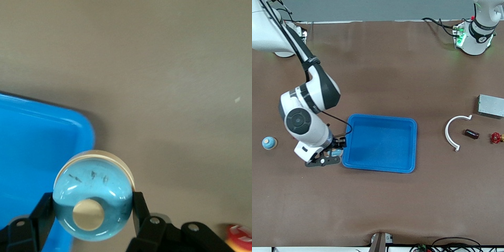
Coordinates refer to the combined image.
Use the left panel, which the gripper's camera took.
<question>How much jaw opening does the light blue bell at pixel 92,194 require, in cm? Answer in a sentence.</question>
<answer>Edge to edge, the light blue bell at pixel 92,194 spans 5.4 centimetres.</answer>
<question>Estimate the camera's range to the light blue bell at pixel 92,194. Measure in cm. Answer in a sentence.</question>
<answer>Seen from the camera, the light blue bell at pixel 92,194 lies at a depth of 12.9 centimetres.</answer>
